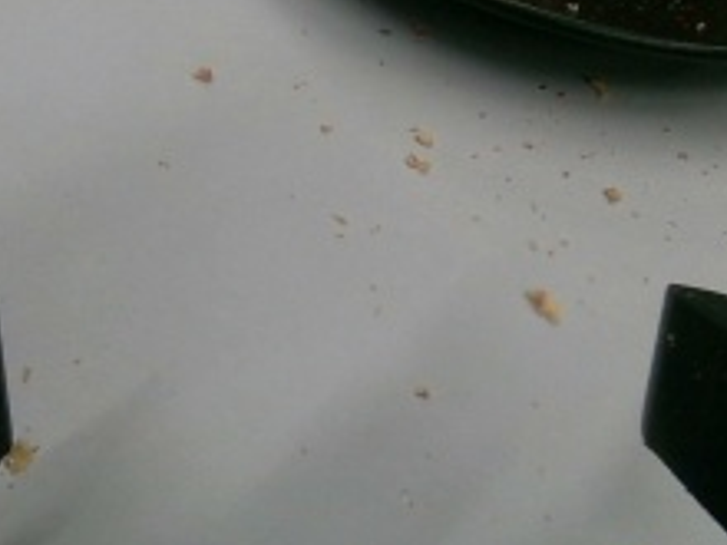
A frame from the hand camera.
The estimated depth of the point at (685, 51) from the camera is 16.5 cm.
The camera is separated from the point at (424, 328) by 14.0 cm.
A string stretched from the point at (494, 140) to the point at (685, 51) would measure 4.3 cm.
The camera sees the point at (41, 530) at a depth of 10.5 cm.
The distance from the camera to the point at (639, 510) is 12.8 cm.
